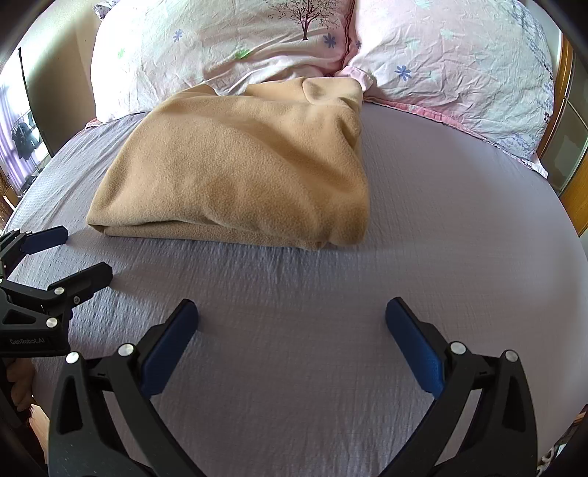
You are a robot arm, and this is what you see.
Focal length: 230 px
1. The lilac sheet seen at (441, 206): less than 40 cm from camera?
Yes.
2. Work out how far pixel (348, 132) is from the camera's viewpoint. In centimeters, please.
Pixel (348, 132) lies at roughly 11.0 cm from the camera.
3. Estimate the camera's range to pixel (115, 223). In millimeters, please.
Pixel (115, 223) has a depth from the camera of 120 mm.
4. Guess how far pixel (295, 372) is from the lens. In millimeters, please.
Measured from the camera, pixel (295, 372) is 109 mm away.
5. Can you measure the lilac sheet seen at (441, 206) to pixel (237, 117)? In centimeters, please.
A straight line from the lilac sheet seen at (441, 206) to pixel (237, 117) would be 19.3 cm long.
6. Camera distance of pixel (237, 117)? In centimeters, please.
From the lens, pixel (237, 117) is about 11.7 cm away.
